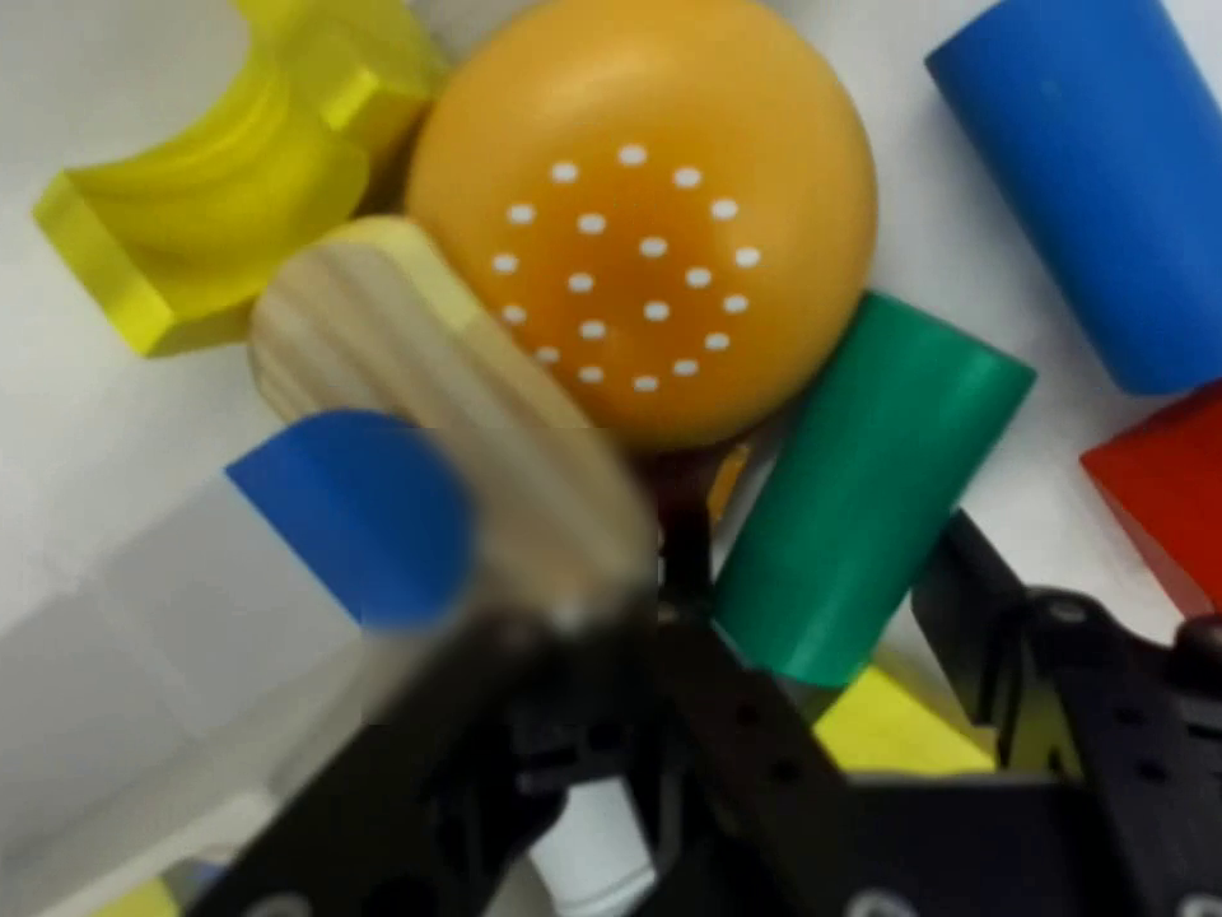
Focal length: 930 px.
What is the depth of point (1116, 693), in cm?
10.0
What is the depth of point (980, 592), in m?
0.138
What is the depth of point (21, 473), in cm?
19.7
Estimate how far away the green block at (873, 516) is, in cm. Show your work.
True size ≈ 3.0 cm
Edge pixels: (772, 456), (930, 550)
Size in pixels = √((930 − 772)² + (550 − 456)²) = 184 px
Depth = focal length × true size / size in pixels = 930 × 3.0 / 184 = 15.2 cm
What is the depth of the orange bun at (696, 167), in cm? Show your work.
True size ≈ 5.7 cm
Edge pixels: (512, 335), (819, 56)
Size in pixels = √((819 − 512)² + (335 − 56)²) = 415 px
Depth = focal length × true size / size in pixels = 930 × 5.7 / 415 = 12.8 cm
